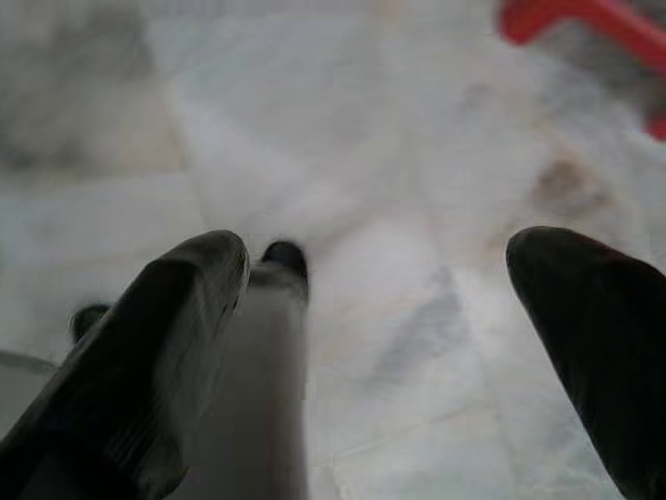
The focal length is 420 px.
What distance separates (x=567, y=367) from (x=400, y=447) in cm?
65.3

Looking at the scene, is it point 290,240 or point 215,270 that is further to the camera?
point 290,240

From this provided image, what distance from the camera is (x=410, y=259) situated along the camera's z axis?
2.107 ft

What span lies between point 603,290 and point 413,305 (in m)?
0.589

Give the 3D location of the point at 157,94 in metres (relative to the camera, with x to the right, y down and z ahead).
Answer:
(-0.266, -0.226, 0.638)

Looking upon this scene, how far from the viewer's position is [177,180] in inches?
25.19

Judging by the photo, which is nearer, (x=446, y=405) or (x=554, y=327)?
(x=554, y=327)

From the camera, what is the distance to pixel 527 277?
0.093 meters

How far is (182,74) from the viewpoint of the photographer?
634 mm

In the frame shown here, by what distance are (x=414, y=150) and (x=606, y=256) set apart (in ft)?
1.917

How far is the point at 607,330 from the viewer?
0.067 meters

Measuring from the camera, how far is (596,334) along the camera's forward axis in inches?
2.75

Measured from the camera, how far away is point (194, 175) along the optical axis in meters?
0.638

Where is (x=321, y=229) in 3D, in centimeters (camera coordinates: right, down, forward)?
(-1.9, -2.1, 63.8)

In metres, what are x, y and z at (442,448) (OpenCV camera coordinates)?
(0.171, 0.321, 0.661)

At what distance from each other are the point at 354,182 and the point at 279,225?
5.10 inches

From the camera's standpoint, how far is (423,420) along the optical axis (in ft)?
2.155

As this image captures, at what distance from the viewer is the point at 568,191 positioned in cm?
65.3

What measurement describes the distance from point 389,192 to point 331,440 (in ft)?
1.287

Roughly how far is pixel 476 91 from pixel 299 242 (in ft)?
1.154
